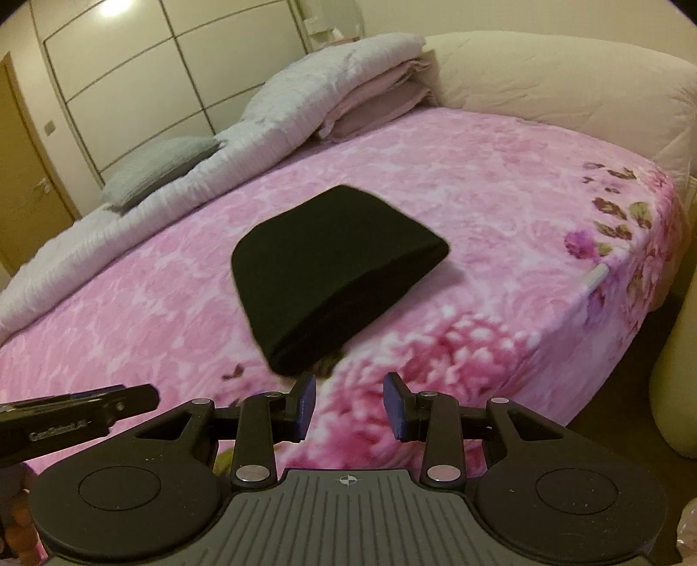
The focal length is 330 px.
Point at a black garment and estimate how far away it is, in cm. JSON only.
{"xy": [325, 266], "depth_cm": 34.0}
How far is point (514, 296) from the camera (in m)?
0.310
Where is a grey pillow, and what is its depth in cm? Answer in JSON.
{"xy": [158, 163], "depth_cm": 82.0}
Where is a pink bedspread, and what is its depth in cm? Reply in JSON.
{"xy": [531, 203], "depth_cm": 41.5}
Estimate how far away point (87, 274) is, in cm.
74.4
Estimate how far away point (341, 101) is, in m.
0.837
